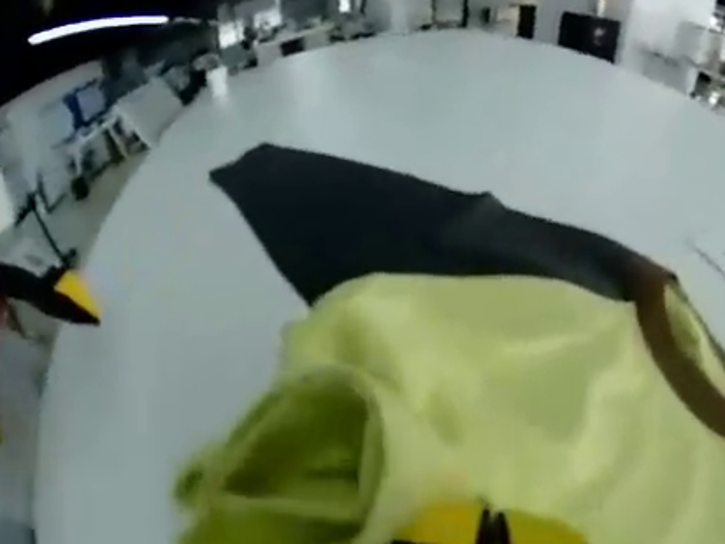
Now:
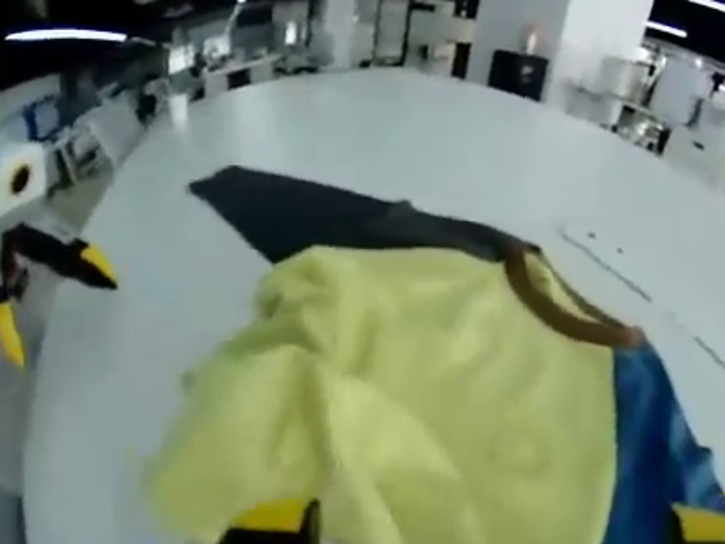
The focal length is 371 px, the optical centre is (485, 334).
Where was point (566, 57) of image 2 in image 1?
[638, 20]
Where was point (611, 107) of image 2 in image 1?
[687, 74]
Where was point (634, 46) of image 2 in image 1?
[707, 13]
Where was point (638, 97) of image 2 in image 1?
[716, 65]
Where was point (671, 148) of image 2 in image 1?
out of view
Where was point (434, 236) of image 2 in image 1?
[533, 256]
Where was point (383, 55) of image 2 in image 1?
[443, 19]
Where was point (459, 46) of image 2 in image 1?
[523, 9]
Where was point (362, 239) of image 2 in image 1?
[428, 257]
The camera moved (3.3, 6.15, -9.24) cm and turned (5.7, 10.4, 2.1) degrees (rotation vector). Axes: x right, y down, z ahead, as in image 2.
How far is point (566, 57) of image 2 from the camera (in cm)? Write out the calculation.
Match in image 1: (638, 20)
Lens distortion: too large to triangulate
Depth ≈ 209.6 cm
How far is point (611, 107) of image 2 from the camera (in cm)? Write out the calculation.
Match in image 1: (687, 74)
Lens distortion: too large to triangulate
Depth ≈ 235.8 cm
